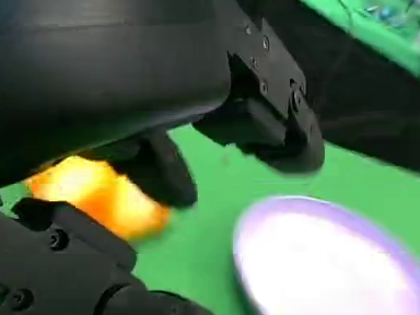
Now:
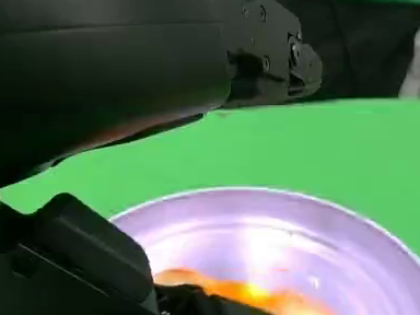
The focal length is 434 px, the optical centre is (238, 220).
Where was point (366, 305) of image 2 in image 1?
[401, 309]
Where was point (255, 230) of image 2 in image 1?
[345, 240]
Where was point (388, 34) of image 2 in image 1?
out of view
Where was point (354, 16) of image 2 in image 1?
out of view
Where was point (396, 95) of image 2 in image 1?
out of view
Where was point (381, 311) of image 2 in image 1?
out of view
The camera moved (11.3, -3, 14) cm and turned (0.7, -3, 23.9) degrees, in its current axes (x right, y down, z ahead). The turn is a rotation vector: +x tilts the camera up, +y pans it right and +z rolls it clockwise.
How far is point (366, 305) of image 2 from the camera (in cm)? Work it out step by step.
Same point in image 1: (401, 309)
Lens distortion: small
Without the rotation = (401, 309) rotated by (-0.7, 3, -23.9) degrees = (451, 236)
Disparity in x = 451 - 366 = 85 px
Pixels from centre = 451 - 238 = 213 px
Depth = (focal length · move right - pixels from centre · move ahead) / disparity = (434 · 11.3 - 213 · 14) / 85 = (4904.2 - 2982) / 85 = 1922.2 / 85 = 22.6 cm
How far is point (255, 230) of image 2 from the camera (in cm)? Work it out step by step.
Same point in image 1: (345, 240)
Lens distortion: small
Without the rotation = (345, 240) rotated by (-0.7, 3, -23.9) degrees = (369, 195)
Disparity in x = 369 - 255 = 114 px
Pixels from centre = 369 - 238 = 131 px
Depth = (focal length · move right - pixels from centre · move ahead) / disparity = (434 · 11.3 - 131 · 14) / 114 = (4904.2 - 1834) / 114 = 3070.2 / 114 = 26.9 cm
